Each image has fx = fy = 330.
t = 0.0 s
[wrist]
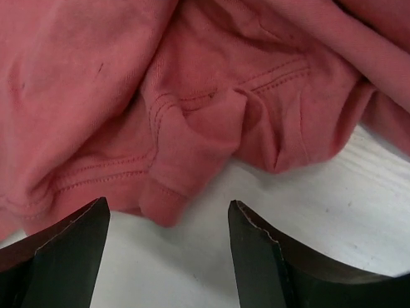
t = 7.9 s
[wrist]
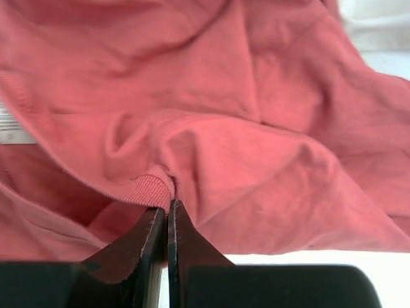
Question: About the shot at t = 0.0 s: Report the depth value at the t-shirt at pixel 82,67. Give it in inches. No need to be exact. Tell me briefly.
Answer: Maybe 6 in.

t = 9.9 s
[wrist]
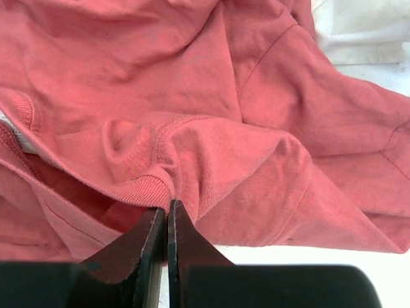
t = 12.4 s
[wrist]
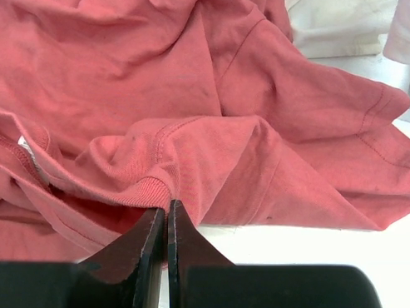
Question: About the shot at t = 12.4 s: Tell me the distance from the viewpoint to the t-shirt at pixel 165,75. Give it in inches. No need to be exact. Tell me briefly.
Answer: It's roughly 9 in from the lens.

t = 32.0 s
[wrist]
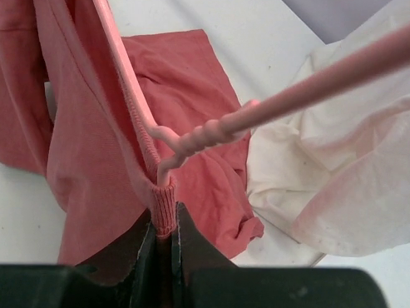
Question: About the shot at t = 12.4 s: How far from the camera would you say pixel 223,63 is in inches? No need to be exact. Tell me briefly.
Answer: Depth: 9 in.

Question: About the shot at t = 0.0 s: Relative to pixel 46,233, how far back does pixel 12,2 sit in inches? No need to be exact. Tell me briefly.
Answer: Roughly 4 in farther from the camera.

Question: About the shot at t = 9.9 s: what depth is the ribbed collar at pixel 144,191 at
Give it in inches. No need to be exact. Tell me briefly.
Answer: The camera is 5 in from the ribbed collar at pixel 144,191.

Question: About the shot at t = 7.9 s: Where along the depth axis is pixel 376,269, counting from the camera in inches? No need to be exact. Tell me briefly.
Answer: I'd say 9 in.

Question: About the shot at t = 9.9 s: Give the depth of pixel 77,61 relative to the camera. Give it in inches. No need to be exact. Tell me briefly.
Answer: The depth is 9 in.

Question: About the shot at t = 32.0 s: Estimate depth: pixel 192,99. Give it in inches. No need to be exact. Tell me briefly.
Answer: Its depth is about 20 in.

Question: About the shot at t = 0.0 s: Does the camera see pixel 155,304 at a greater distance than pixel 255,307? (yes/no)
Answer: Yes.

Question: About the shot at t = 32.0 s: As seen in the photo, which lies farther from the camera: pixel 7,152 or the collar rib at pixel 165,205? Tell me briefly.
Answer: That would be pixel 7,152.

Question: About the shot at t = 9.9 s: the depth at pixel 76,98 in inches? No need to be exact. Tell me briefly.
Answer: I'd estimate 8 in.

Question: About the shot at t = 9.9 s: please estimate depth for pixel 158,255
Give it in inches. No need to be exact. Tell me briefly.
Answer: The camera is 4 in from pixel 158,255.

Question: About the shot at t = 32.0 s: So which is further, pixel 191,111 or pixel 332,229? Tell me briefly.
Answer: Pixel 191,111 lies farther out.

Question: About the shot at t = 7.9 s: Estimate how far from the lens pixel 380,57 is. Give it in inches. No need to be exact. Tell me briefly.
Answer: The depth is 9 in.

